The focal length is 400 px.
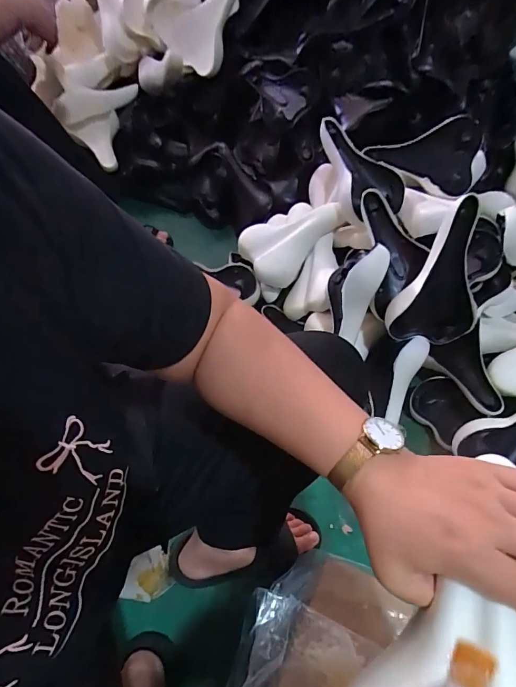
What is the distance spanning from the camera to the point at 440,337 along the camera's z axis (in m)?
0.777

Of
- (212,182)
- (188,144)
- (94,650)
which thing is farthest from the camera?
(188,144)

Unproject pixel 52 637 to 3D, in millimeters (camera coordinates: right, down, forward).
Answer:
(-124, 179, 223)

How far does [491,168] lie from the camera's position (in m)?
1.115

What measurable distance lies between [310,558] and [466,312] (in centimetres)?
53.6

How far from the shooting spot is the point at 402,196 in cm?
96.3

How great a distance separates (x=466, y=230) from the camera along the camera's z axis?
2.304 ft

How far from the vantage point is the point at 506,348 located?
33.75 inches

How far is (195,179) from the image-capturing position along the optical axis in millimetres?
1207

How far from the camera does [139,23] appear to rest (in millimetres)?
1260

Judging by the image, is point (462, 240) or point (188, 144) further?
point (188, 144)

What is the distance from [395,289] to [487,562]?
685mm

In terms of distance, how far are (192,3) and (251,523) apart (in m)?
1.248

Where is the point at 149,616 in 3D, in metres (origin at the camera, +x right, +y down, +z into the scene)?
(-0.181, 0.460, 0.614)

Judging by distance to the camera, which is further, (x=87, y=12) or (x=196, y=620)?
(x=87, y=12)

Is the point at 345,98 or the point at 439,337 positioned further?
the point at 345,98

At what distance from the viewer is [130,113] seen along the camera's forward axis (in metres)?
1.288

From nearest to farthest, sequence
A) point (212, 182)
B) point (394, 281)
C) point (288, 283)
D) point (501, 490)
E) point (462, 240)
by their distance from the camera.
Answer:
point (501, 490), point (462, 240), point (394, 281), point (288, 283), point (212, 182)

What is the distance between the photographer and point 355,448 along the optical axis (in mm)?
266

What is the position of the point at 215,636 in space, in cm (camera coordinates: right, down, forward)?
(-7.1, 48.4, 58.9)

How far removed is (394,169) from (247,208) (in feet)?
1.284

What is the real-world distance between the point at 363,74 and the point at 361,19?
18.3 cm

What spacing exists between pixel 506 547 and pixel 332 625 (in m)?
0.280
